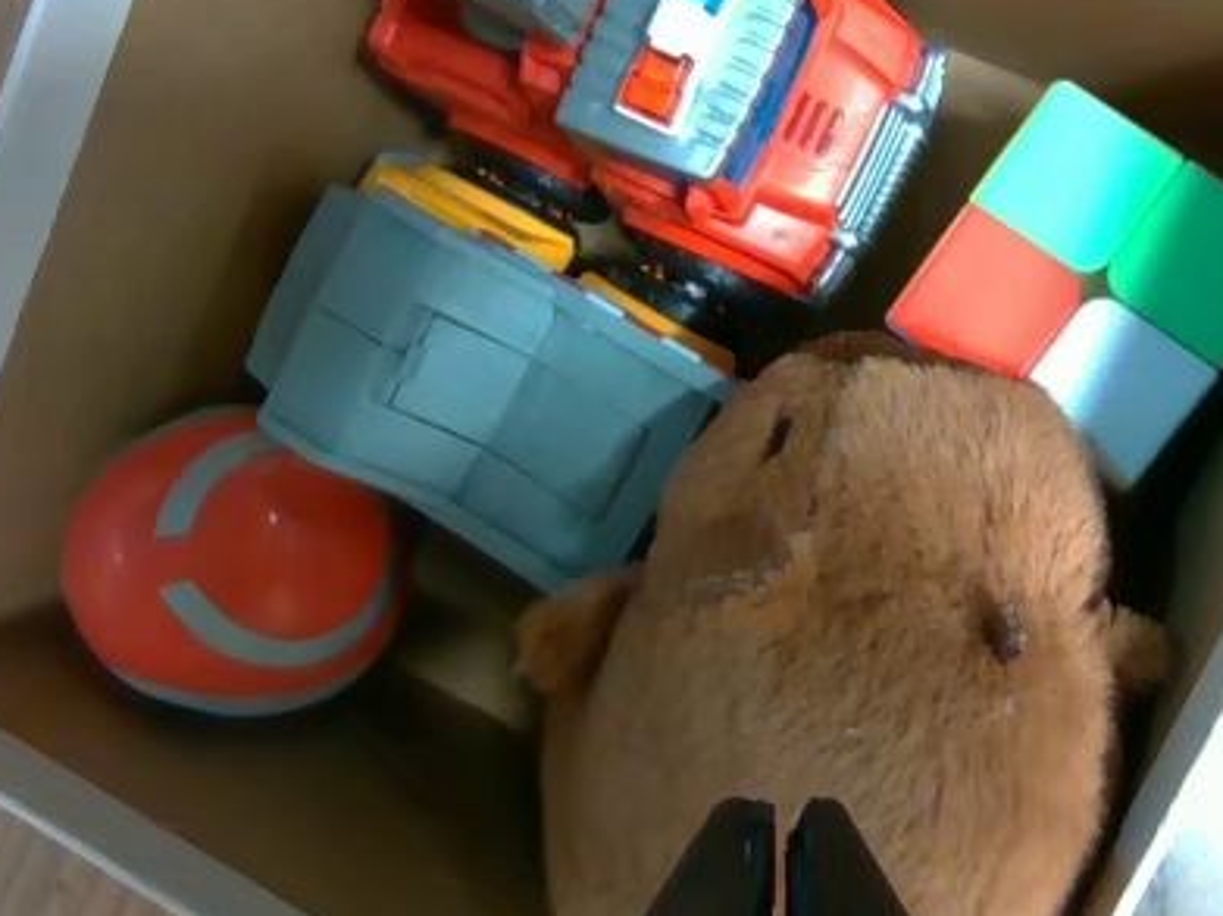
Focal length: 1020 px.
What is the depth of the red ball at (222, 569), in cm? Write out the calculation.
Real size ≈ 5.6 cm
Edge pixels: (94, 481), (367, 669)
Apparent size = sqrt((367 - 94)^2 + (669 - 481)^2) = 331 px
Distance from the camera = focal length * real size / apparent size = 1020 * 5.6 / 331 = 17.3 cm
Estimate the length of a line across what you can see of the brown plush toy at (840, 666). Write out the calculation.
Real size ≈ 9.1 cm
Edge pixels: (517, 638), (1124, 692)
Apparent size = sqrt((1124 - 517)^2 + (692 - 638)^2) = 609 px
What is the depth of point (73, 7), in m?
0.15
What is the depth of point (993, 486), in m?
0.14
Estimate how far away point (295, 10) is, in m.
0.18
